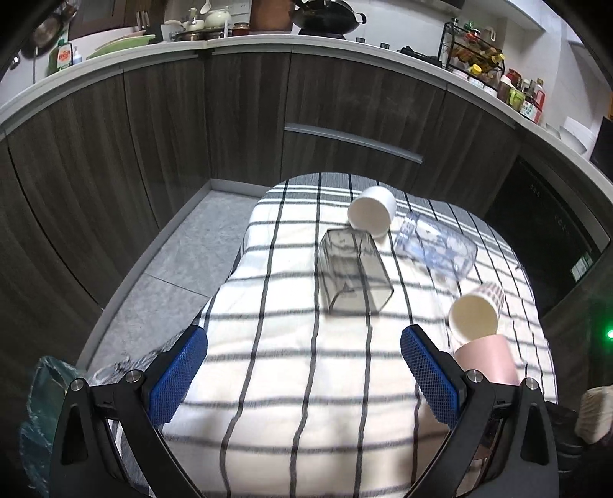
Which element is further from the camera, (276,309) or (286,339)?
(276,309)

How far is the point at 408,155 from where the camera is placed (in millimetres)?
837

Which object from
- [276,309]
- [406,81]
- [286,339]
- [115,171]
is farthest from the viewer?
[406,81]

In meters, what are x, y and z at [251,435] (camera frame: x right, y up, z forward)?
(-0.047, -0.157, 0.163)

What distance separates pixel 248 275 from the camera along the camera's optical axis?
0.286 meters

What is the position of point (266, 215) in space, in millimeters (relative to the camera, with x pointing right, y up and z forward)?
(-58, 70, 367)

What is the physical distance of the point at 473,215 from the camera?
0.469 meters

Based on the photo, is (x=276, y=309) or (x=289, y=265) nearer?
(x=276, y=309)

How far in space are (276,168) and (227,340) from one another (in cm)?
96.0

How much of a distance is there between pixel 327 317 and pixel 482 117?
988 mm

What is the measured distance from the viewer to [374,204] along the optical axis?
12.68 inches

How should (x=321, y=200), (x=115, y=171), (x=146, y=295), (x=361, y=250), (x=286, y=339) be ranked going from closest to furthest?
1. (x=286, y=339)
2. (x=361, y=250)
3. (x=321, y=200)
4. (x=115, y=171)
5. (x=146, y=295)

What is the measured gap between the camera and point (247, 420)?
0.571 feet

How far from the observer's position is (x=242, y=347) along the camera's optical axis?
22.3 cm

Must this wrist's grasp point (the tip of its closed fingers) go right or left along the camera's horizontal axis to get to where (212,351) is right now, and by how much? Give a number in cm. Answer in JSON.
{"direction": "left", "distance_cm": 9.3}

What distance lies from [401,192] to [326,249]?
302mm

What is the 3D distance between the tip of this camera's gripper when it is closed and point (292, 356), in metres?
0.113

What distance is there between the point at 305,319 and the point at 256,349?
0.065m

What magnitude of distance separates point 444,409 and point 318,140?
0.999 meters

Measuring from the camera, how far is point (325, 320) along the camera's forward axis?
0.256 m

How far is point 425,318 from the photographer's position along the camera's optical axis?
0.272 m

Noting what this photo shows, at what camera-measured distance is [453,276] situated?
32.3 centimetres

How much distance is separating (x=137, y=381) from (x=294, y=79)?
3.238 feet

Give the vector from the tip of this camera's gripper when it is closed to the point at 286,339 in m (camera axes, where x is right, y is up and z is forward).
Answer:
(-0.018, -0.048, 0.106)

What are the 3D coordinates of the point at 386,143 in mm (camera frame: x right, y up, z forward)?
(336, 472, 834)

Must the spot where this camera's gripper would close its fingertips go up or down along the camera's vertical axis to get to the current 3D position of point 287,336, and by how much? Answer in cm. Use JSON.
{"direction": "down", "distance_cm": 4.5}

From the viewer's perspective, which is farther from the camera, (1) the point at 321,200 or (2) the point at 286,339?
(1) the point at 321,200
